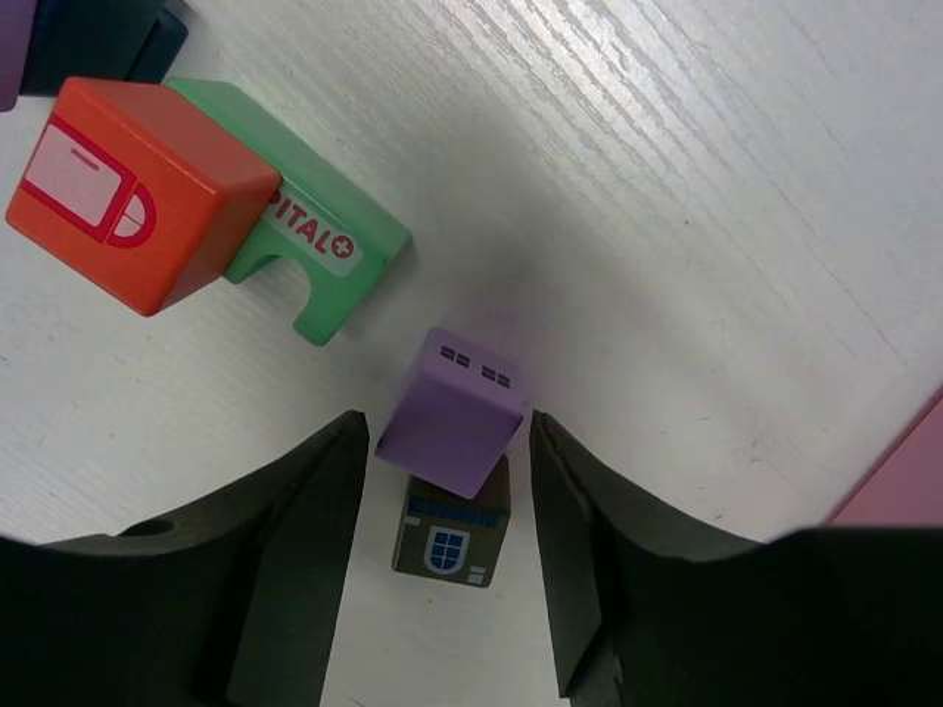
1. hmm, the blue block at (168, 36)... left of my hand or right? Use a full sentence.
Compared with the jaws, the blue block at (168, 36) is off to the left.
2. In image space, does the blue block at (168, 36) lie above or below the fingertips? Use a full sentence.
In the image, the blue block at (168, 36) is above the fingertips.
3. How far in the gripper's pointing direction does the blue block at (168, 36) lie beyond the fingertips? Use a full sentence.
In the gripper's forward direction, the gap from the tips to the blue block at (168, 36) measures 2.4 inches.
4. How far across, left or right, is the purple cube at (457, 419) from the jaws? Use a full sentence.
Lining my fingers up with the purple cube at (457, 419) takes a sideways move of 0.1 inches to the right.
